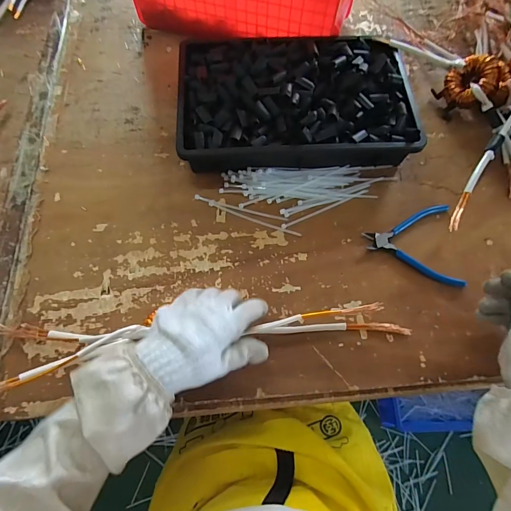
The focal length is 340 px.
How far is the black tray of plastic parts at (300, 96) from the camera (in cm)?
54.8
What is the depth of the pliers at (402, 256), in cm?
49.0
